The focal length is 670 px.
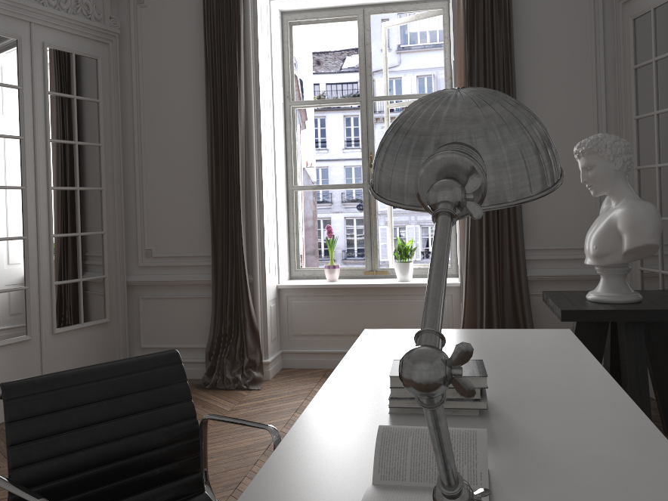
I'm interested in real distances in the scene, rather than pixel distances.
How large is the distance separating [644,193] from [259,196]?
8.96ft

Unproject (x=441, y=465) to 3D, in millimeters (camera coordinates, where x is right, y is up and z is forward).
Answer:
(84, -167, 530)

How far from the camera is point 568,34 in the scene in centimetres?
465

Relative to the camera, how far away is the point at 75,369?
1714 mm

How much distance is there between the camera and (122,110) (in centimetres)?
531

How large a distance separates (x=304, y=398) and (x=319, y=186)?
6.22 ft

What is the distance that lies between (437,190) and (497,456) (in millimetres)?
1080

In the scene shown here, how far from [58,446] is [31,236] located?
3.28 meters

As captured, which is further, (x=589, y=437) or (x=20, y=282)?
(x=20, y=282)

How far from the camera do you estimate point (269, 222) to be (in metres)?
5.29

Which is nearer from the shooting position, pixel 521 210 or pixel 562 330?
pixel 562 330

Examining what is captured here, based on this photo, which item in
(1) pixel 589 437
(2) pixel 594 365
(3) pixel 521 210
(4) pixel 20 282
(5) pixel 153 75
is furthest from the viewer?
(5) pixel 153 75

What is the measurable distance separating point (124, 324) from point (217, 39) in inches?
91.6

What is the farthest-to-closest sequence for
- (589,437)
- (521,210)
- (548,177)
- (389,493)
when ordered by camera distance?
(521,210)
(589,437)
(389,493)
(548,177)

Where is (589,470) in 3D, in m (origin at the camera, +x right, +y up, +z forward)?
(0.53, -0.45, 1.40)

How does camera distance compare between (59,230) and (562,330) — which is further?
(59,230)

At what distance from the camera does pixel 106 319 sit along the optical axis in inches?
202

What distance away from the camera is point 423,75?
833 centimetres

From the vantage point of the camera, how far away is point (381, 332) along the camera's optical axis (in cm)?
299

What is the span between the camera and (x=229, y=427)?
412 cm

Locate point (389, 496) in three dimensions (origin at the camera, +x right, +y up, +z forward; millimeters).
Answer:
(101, -444, 1239)

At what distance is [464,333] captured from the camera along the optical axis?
2.89 m

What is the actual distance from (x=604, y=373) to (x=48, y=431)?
1.63 metres
